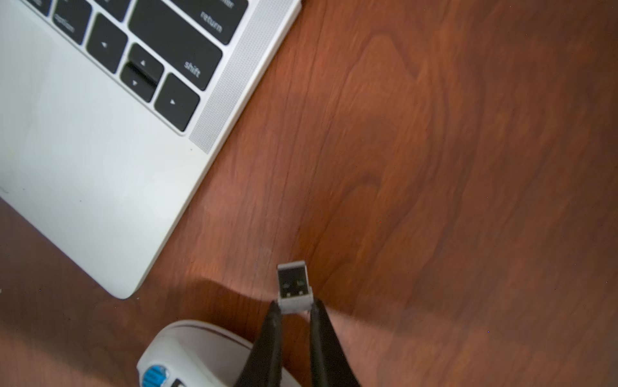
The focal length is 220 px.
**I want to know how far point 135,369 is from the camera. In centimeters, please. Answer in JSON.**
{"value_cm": 14.1}

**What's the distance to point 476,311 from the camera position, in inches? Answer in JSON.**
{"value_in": 3.8}

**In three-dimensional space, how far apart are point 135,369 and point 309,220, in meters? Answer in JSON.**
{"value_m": 0.152}

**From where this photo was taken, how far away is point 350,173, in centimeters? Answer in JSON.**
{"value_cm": 9.4}

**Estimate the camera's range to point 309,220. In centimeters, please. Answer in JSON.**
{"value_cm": 10.1}

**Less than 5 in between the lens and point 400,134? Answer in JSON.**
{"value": true}

